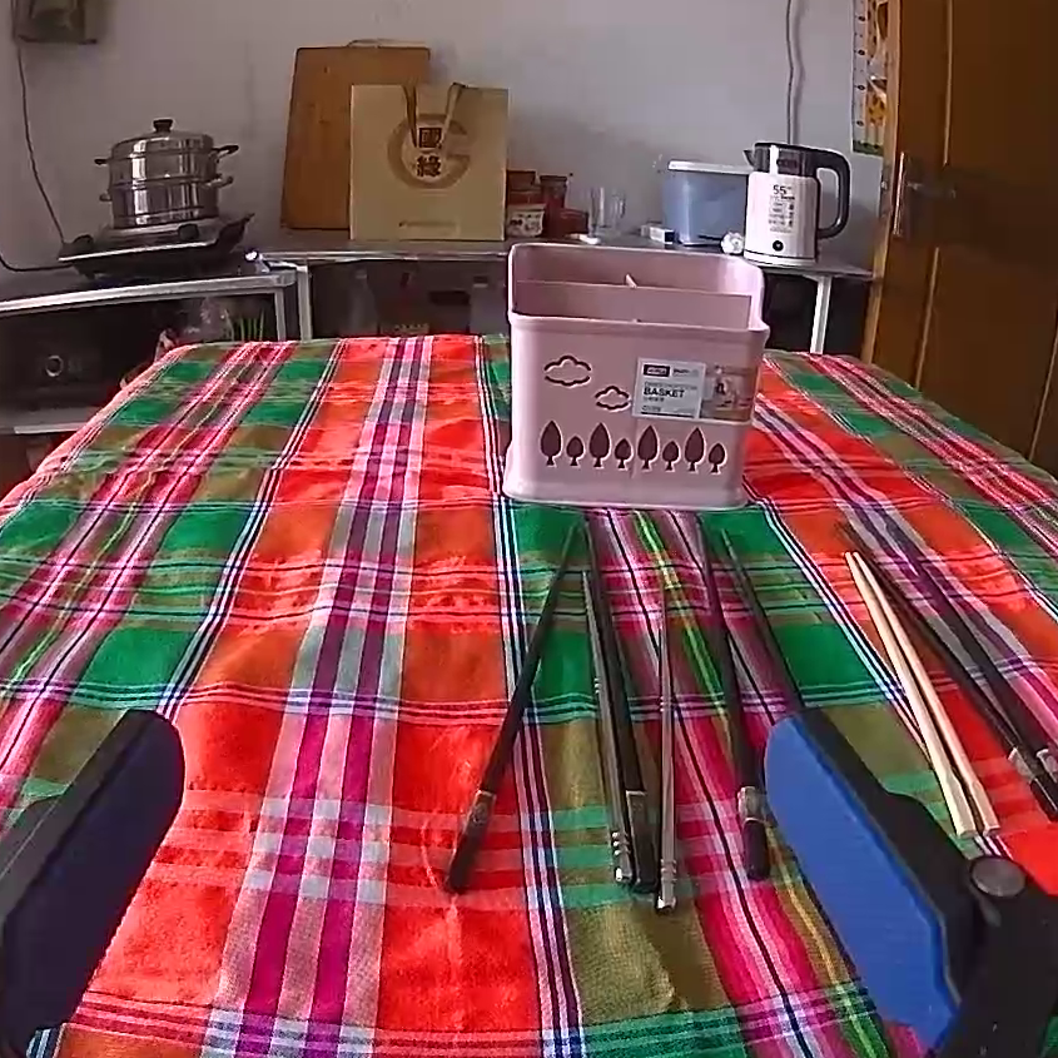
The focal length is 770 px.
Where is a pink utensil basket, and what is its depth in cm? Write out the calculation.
Pixel: (636, 356)
Edge pixels: (512, 373), (756, 383)
Apparent size = sqrt((756 - 512)^2 + (383 - 373)^2) = 244 px
True size ≈ 13.8 cm
Depth = focal length * true size / apparent size = 770 * 13.8 / 244 = 43.5 cm
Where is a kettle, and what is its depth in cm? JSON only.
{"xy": [783, 192], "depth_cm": 128.6}
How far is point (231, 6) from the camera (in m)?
1.46
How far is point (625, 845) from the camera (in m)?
0.22
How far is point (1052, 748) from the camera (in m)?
0.24
